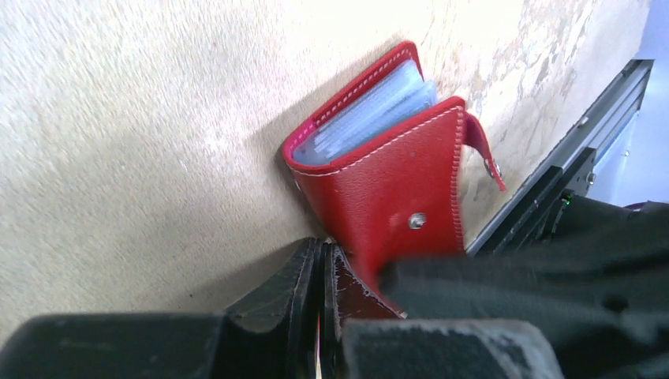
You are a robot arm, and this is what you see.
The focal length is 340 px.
Work out how far the point at (299, 249) is from the camera's viewpoint. Give it in cm.

approximately 12.7 centimetres

how far is it the point at (299, 249) to the point at (132, 263)
Give it in cm.

approximately 5.4 centimetres

Which sits closer to the camera, the point at (43, 245) or the point at (304, 77), in this frame?

the point at (43, 245)

Of the two, the point at (613, 288) and the point at (132, 263), which is closest to the camera?

the point at (132, 263)

How do the point at (377, 261) and the point at (547, 24) compare, which is closer to the camera?

the point at (377, 261)

